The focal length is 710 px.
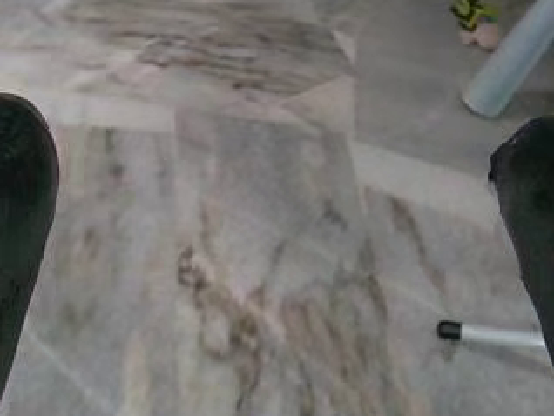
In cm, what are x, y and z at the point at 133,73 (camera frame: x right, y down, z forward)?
(-23.9, -22.3, 115.2)

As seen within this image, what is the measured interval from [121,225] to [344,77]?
557 mm

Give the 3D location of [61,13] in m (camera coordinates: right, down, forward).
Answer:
(-0.377, -0.340, 1.191)

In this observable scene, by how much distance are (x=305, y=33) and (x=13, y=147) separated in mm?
1332

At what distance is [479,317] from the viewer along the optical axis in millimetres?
1068

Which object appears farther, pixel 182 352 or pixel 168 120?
pixel 168 120

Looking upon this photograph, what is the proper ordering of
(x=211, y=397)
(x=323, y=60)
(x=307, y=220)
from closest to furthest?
(x=211, y=397) → (x=307, y=220) → (x=323, y=60)

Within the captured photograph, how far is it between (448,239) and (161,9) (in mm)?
650

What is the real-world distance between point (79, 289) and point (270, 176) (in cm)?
35.5

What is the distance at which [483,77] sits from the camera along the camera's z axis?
1.33m

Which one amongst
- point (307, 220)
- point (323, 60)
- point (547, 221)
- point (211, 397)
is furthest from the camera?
point (323, 60)

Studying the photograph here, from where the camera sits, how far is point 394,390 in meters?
0.95

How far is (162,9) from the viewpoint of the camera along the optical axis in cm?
128.2

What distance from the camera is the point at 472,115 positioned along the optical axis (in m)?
1.37

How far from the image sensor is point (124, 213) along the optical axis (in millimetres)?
980

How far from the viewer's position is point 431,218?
1.16m

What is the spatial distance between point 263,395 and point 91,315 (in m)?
0.23

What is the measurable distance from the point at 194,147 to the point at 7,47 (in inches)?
13.69

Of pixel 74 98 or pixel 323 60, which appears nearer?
pixel 74 98

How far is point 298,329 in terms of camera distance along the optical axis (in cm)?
95.9

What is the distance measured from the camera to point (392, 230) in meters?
1.12

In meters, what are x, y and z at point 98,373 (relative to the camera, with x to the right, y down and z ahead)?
(-0.208, 0.190, 0.840)
